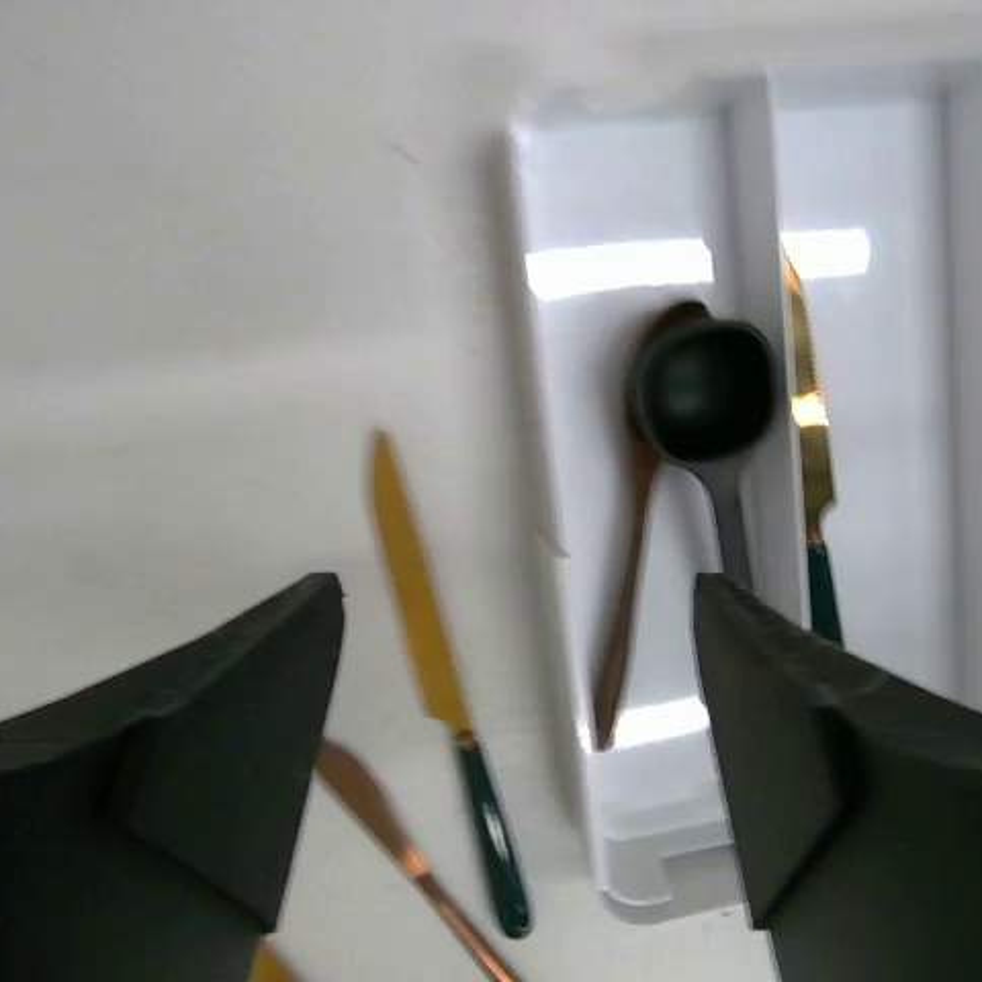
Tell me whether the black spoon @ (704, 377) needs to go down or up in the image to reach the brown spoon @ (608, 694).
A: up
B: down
B
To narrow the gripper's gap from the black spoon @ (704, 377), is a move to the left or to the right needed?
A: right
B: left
A
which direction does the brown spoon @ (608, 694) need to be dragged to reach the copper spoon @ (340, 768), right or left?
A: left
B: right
A
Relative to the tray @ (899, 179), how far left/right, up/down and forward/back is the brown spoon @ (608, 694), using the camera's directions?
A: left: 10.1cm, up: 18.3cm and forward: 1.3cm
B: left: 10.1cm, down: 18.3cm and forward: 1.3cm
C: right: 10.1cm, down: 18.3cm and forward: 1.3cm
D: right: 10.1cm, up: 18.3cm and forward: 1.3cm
B
